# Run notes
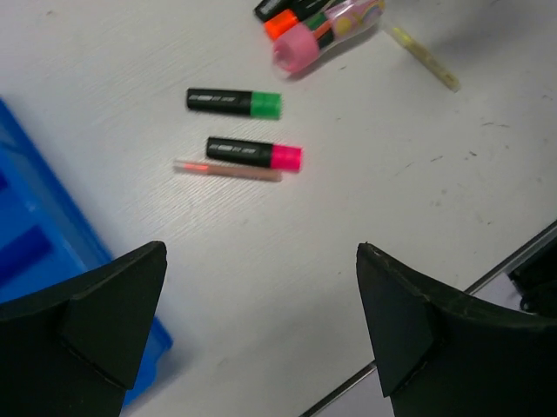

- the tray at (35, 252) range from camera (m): 0.349
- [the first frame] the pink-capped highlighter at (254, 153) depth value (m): 0.370
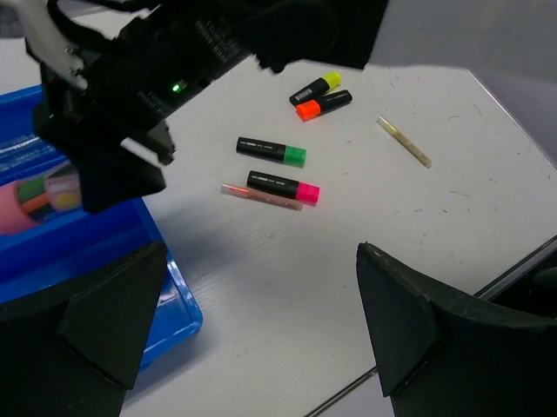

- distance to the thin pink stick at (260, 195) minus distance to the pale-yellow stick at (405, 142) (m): -0.086
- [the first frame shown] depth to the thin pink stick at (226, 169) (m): 0.375
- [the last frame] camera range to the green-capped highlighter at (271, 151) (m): 0.509
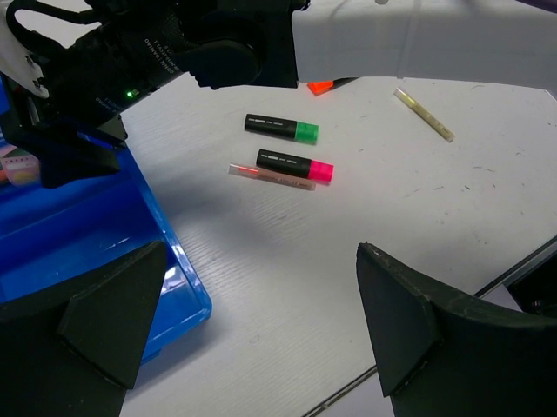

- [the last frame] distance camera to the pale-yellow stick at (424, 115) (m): 0.532
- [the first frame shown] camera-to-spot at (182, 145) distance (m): 0.380
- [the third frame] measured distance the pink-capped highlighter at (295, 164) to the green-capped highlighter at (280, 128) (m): 0.061
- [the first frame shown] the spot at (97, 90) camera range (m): 0.378
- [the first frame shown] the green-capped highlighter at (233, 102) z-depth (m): 0.374
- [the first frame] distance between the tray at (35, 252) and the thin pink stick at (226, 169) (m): 0.215
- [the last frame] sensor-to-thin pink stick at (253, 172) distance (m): 0.458
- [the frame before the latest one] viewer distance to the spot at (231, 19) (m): 0.180
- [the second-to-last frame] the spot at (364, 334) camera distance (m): 0.439
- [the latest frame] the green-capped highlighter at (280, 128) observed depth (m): 0.480
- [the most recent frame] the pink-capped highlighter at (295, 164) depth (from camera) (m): 0.460
